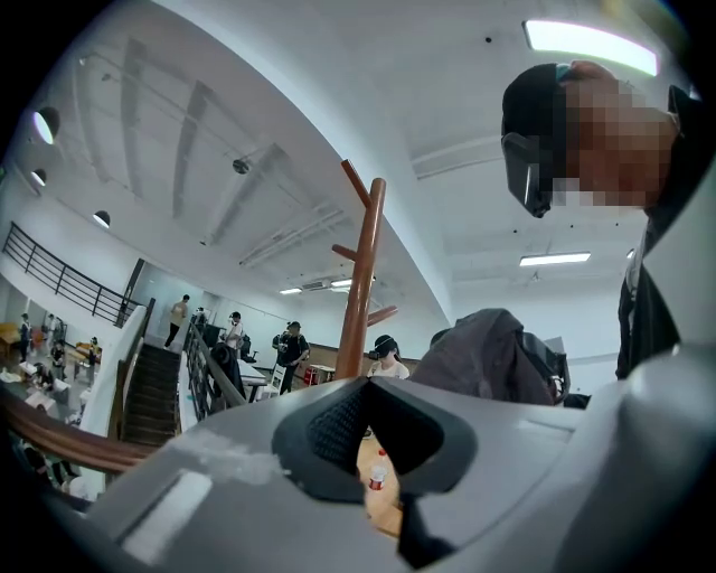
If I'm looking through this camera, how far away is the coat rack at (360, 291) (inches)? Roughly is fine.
10in
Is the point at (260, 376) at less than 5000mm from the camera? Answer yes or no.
Yes
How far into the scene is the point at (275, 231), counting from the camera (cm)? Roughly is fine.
324cm
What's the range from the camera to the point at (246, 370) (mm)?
2135mm
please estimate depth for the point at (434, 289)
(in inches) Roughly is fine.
75in
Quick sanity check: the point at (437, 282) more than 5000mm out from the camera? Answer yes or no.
No
